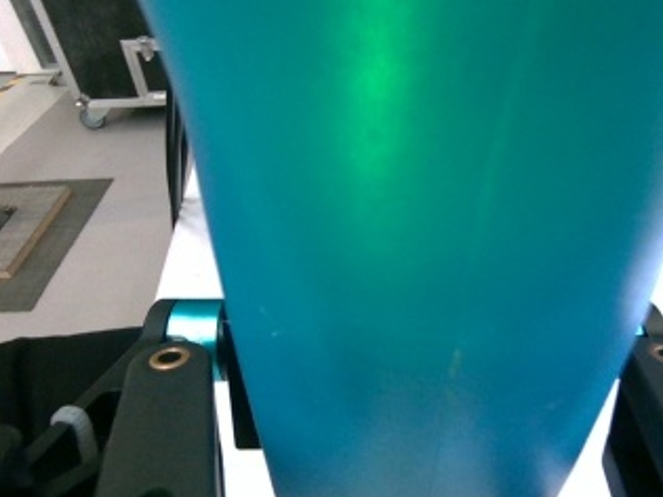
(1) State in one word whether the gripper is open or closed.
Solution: Open
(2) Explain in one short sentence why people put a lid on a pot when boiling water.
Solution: A lid traps heat so the water boils faster.
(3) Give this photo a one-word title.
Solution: Closeup
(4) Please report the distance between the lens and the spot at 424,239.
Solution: ~4.3 cm.
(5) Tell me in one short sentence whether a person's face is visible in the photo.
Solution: No, there is no face visible in the photo.
